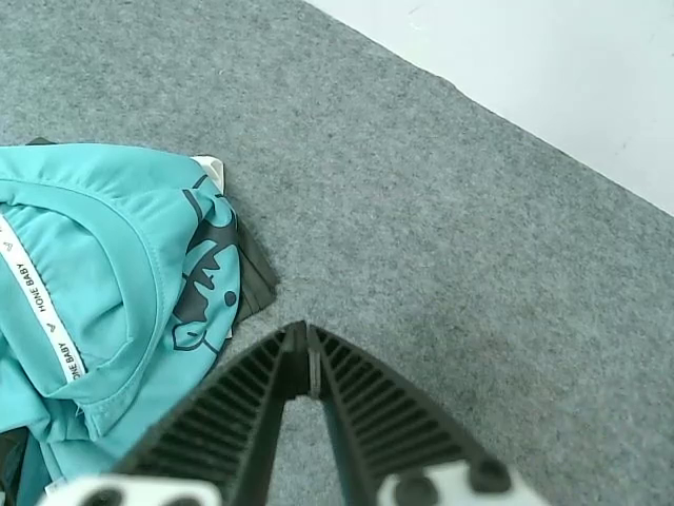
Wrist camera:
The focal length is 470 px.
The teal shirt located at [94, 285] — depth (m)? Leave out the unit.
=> 0.260
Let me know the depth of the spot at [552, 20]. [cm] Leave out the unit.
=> 37.7
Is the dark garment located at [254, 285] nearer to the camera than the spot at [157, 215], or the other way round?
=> spot at [157, 215]
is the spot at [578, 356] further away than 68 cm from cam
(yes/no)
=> no
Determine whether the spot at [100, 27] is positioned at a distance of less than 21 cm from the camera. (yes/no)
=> no
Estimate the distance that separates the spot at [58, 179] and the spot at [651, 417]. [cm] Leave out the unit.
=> 45.8
